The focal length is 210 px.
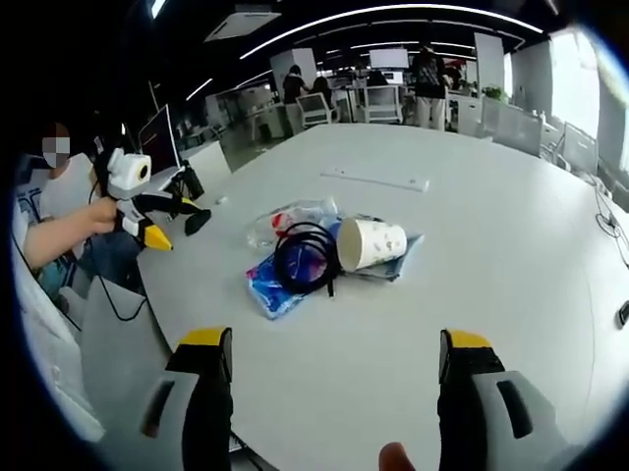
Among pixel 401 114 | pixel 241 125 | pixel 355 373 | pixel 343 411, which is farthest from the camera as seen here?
pixel 241 125

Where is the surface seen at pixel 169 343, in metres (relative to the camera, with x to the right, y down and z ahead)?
(-0.293, 0.188, 0.254)

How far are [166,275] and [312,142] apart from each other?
758mm

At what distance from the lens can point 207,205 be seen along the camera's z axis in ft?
1.973

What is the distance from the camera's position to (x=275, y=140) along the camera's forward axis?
389.0 centimetres

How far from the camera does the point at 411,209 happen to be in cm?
39.8

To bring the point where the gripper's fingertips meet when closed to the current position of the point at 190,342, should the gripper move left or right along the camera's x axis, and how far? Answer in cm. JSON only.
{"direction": "left", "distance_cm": 8.1}

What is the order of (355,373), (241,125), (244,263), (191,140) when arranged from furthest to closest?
(241,125) > (191,140) > (244,263) > (355,373)

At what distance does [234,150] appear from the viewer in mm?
4054

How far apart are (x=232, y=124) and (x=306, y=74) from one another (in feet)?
7.382

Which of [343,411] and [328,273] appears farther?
[328,273]

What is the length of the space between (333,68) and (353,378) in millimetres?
4065

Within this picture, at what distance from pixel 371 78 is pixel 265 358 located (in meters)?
2.843

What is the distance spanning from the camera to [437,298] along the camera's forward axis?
25.3cm

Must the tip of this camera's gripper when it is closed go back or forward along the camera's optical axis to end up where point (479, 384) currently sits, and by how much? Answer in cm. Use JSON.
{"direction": "back", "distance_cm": 8.2}

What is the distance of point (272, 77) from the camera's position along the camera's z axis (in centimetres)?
399.7

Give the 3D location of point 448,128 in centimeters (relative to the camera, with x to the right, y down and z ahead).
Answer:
(162.0, -155.6, 221.5)

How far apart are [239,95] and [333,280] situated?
5.784 meters

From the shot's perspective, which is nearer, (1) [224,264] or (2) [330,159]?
(1) [224,264]

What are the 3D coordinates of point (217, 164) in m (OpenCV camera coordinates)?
(-1.185, -0.799, 1.828)

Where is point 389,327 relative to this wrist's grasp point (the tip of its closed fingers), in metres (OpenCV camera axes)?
(0.063, 0.056, 0.114)

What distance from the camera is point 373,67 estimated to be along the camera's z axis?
2333 millimetres

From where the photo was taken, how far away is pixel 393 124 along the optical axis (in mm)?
2349

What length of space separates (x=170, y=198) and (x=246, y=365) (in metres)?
0.308

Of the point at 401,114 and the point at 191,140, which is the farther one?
the point at 191,140

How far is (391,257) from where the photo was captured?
10.90 inches

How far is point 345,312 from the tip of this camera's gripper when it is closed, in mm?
147
